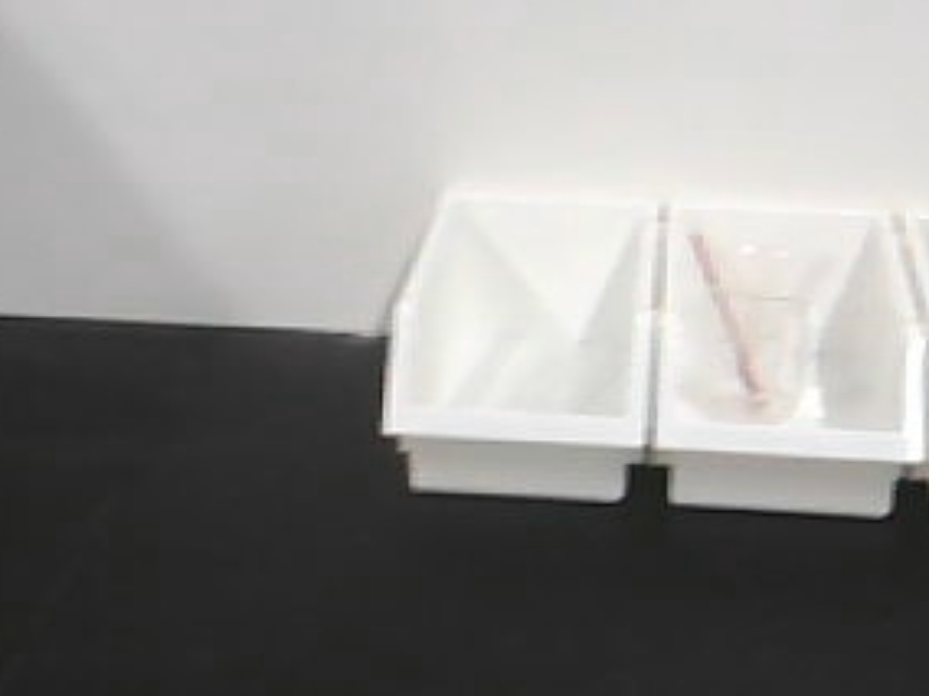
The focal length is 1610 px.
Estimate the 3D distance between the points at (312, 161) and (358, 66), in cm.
7.9
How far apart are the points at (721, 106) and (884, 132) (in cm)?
11.1
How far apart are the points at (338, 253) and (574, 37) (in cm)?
23.9
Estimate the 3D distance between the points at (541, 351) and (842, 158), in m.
0.25
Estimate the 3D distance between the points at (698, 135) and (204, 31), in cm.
35.1
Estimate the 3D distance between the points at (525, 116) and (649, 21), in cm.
11.0
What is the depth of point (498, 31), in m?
1.10
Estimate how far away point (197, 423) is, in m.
1.06
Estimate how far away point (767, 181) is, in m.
1.11
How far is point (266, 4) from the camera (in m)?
1.11
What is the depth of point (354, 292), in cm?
119.3
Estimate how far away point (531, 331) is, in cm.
116.4
